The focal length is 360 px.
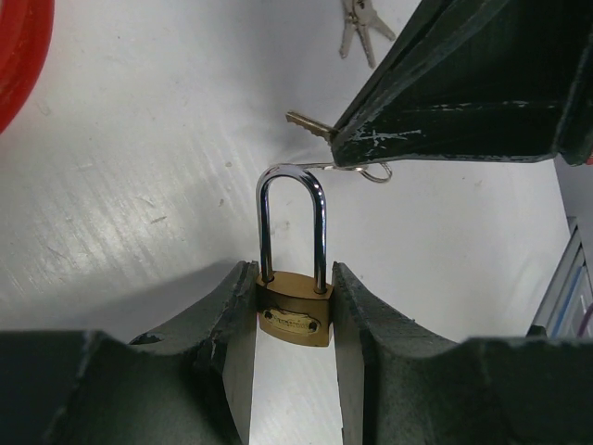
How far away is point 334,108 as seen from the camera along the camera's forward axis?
0.198m

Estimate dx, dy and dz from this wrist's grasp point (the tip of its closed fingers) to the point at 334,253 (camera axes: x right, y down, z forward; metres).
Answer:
(0.019, -0.004, 0.043)

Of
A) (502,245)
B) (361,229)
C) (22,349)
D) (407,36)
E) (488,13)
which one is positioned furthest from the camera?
(502,245)

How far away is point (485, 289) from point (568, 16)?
24.5 cm

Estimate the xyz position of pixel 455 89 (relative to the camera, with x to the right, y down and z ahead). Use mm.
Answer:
(54, -46, 122)

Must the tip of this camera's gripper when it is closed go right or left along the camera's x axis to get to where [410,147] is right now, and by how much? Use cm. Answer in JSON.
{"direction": "right", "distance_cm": 4.4}

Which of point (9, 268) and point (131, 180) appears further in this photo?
point (131, 180)

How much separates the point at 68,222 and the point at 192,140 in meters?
0.054

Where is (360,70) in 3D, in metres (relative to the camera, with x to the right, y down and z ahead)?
(0.038, -0.092, 0.214)

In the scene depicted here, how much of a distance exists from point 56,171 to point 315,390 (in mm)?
147

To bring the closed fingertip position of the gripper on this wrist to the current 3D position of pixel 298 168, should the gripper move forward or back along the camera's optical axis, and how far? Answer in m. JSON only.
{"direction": "back", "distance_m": 0.038}

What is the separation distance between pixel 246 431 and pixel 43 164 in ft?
0.347

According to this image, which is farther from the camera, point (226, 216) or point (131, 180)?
point (226, 216)

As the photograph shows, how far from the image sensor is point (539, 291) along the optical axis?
38.6 cm

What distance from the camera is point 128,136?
0.130 meters

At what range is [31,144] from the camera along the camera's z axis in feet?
0.366

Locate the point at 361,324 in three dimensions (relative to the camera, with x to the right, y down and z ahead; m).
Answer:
(0.015, 0.023, 0.084)

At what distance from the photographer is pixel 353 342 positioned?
9.2cm

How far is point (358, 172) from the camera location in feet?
0.683

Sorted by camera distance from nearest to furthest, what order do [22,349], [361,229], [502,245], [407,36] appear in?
[22,349] < [407,36] < [361,229] < [502,245]

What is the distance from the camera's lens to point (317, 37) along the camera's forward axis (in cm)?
19.3

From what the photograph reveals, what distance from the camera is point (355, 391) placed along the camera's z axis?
9.2cm

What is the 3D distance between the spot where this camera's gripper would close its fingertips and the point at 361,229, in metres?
0.071

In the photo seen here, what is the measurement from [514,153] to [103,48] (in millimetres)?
152

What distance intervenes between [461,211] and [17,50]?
279 millimetres

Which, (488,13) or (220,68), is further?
(220,68)

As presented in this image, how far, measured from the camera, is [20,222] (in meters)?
0.109
